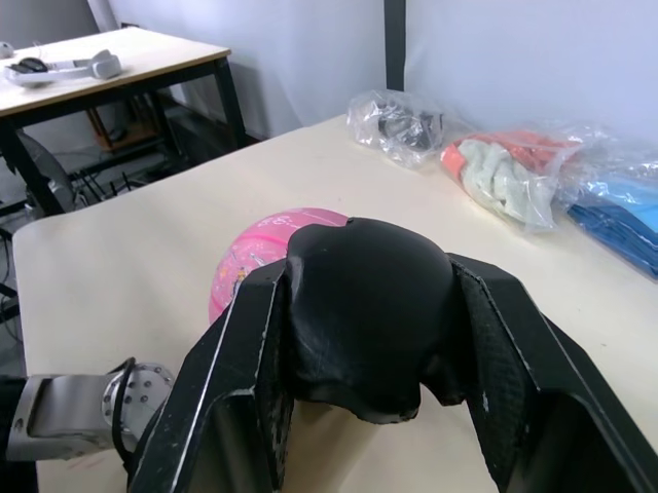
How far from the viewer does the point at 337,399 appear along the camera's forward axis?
6.6 cm

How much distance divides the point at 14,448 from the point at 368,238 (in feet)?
1.156

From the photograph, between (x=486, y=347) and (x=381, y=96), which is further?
(x=381, y=96)

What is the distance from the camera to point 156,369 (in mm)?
334

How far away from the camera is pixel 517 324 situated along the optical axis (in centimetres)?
6.4

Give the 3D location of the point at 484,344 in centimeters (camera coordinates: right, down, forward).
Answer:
(2.7, 1.8, 7.0)

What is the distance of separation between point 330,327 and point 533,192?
55.9 cm

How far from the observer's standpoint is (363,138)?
828 mm

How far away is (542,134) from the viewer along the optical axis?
658 mm

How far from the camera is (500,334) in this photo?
6.4 centimetres

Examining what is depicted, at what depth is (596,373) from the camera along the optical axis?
0.060 meters

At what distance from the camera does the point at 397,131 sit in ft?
2.499

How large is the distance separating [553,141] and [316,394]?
0.689m

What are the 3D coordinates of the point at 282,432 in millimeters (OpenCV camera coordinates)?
(-8, 32, 66)

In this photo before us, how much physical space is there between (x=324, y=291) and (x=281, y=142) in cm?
85.9

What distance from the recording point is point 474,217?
0.597m

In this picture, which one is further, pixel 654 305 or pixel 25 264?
pixel 25 264

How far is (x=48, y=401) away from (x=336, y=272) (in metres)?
0.343

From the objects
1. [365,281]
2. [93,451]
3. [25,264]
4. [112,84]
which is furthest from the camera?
[112,84]

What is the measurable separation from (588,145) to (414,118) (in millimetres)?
291

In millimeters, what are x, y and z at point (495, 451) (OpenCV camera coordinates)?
(28, 36, 66)

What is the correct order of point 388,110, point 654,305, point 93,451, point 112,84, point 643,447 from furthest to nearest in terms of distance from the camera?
point 112,84 → point 388,110 → point 654,305 → point 93,451 → point 643,447

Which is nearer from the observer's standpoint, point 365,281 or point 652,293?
point 365,281
